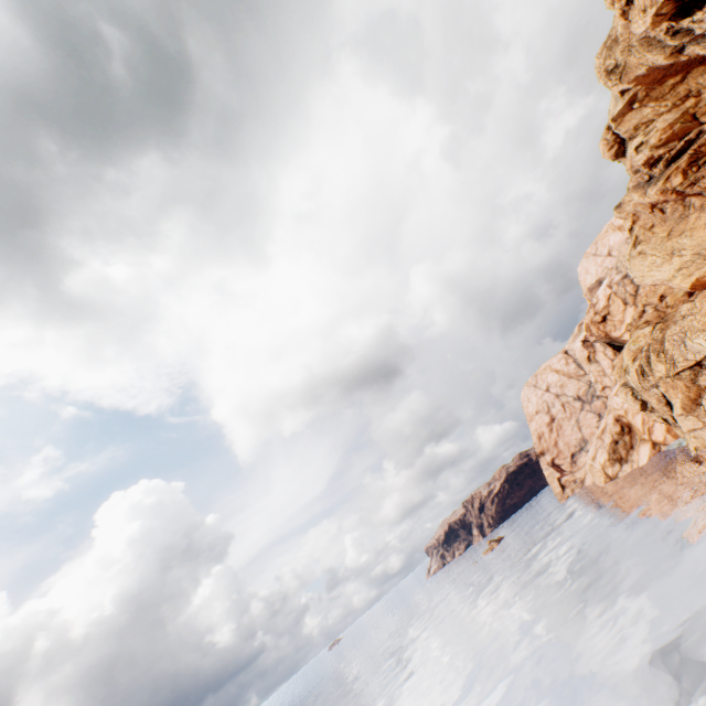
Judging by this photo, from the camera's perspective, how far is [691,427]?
149 ft

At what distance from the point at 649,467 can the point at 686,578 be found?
38.5 metres

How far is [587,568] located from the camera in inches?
1533

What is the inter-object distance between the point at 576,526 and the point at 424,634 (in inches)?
1543

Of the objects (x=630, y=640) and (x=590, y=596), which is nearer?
(x=630, y=640)

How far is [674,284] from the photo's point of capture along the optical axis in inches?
1886

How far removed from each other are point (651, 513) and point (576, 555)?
11.2 metres

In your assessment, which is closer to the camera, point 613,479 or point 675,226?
point 675,226

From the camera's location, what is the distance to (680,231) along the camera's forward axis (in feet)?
146

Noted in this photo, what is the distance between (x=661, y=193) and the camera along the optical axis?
4025cm

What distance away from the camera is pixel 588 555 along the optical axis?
138 feet

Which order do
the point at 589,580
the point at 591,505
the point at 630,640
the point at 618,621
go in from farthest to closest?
the point at 591,505
the point at 589,580
the point at 618,621
the point at 630,640

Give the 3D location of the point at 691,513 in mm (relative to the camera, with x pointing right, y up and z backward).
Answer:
(30860, -14649, -32219)

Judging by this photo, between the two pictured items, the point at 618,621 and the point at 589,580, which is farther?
the point at 589,580

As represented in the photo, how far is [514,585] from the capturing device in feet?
178

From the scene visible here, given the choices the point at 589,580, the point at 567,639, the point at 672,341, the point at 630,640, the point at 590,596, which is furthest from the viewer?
the point at 672,341

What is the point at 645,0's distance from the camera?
71.2 feet

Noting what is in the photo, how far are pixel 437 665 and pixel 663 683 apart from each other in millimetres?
39892

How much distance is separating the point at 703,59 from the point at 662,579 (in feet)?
136

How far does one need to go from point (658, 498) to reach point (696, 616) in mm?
25785

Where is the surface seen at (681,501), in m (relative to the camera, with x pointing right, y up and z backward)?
(33.41, -15.10, -35.94)

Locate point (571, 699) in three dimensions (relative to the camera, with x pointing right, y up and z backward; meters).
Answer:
(14.05, -22.27, -22.66)

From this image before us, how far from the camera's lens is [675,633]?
68.5ft
